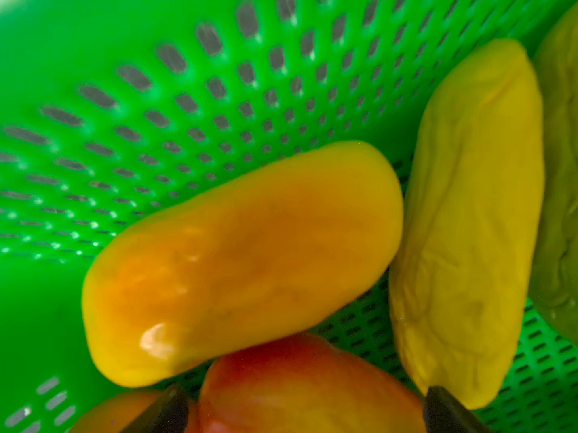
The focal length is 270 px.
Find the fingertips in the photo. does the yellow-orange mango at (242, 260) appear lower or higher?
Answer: higher
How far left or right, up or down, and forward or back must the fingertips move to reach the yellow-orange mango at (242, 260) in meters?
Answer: left by 0.021, up by 0.048, forward by 0.007
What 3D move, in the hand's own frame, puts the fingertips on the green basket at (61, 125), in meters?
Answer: left by 0.059, up by 0.082, forward by 0.006
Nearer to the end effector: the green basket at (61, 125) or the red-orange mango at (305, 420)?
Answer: red-orange mango
